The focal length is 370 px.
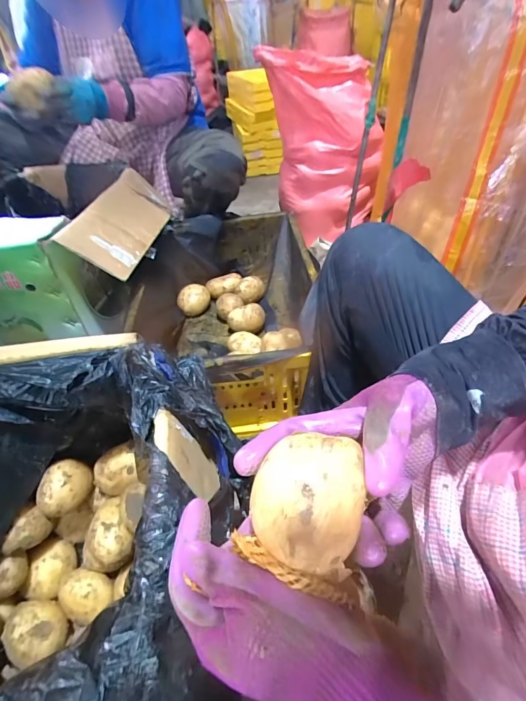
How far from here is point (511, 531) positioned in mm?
287

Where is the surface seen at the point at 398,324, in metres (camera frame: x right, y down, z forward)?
(0.162, -0.031, 0.441)

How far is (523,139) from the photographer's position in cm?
46.8

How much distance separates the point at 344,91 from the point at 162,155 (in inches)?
19.74

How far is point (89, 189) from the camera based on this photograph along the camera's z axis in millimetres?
1026

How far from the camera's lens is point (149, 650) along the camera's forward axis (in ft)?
0.730

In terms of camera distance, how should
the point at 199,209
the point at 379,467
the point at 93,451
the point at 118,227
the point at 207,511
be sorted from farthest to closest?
the point at 199,209 → the point at 118,227 → the point at 93,451 → the point at 207,511 → the point at 379,467

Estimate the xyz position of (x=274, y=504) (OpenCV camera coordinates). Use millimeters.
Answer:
(6, 83, 199)

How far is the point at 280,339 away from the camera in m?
0.842

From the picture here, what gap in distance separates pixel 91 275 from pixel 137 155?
46.1 centimetres

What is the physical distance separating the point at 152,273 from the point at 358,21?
1646 millimetres

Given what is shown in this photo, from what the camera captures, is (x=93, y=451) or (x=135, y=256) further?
(x=135, y=256)

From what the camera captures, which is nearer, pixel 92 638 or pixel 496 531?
pixel 92 638

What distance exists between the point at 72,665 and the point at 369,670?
0.582 ft

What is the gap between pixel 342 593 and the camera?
20.4 cm

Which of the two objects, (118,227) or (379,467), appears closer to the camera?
(379,467)

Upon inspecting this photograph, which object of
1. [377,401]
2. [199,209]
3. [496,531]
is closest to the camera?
[377,401]

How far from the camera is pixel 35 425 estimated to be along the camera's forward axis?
0.487 metres

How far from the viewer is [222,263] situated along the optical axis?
1.059m

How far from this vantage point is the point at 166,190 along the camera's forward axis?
1054mm

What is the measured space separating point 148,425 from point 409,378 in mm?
246

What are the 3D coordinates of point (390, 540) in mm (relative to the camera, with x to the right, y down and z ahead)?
(75, 112, 217)

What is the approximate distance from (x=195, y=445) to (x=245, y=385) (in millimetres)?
261
